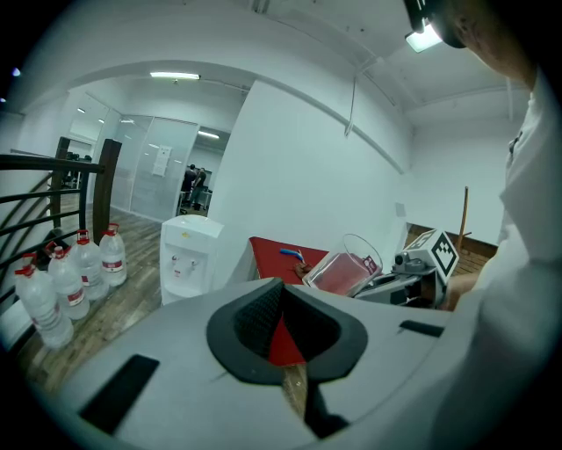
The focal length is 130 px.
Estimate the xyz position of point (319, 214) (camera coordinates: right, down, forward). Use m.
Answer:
(0.355, -0.083, 1.241)

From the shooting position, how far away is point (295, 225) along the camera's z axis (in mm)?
1191

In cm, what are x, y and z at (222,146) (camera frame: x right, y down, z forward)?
(-196.4, -255.7, 381.5)

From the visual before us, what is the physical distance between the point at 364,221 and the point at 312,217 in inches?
29.13

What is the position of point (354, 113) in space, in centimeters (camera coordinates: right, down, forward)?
(80.6, -122.7, 112.1)

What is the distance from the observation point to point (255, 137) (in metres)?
0.96

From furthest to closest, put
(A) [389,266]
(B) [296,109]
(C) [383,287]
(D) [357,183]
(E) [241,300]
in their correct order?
1. (A) [389,266]
2. (D) [357,183]
3. (B) [296,109]
4. (C) [383,287]
5. (E) [241,300]

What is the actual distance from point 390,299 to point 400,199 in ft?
7.57

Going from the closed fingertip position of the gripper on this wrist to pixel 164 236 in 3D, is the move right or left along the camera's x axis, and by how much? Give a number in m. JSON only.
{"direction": "left", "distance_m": 0.597}

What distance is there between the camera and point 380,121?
1263 millimetres

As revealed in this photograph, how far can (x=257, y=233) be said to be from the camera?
43.75 inches

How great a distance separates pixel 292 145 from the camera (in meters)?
1.05

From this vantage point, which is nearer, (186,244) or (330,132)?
(186,244)

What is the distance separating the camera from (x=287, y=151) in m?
1.05

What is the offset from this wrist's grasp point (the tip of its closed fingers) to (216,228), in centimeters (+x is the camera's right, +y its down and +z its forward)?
(-39.0, -2.7, 61.7)

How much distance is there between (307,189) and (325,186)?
19.2 centimetres

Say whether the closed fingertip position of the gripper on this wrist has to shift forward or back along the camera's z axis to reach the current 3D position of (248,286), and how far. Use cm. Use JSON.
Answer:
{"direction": "back", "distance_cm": 2.4}

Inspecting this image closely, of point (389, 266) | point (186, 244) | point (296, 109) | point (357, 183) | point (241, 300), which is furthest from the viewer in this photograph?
point (389, 266)

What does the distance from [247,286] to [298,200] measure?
1109mm

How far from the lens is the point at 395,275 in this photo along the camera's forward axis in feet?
0.59

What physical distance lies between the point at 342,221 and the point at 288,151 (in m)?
0.88

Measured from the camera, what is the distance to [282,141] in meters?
1.02

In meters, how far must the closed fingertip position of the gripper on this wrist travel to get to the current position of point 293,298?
0.03

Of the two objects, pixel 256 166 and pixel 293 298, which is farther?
pixel 256 166

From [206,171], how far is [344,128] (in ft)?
15.15

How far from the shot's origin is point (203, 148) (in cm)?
384.1

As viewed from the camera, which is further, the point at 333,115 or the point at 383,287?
the point at 333,115
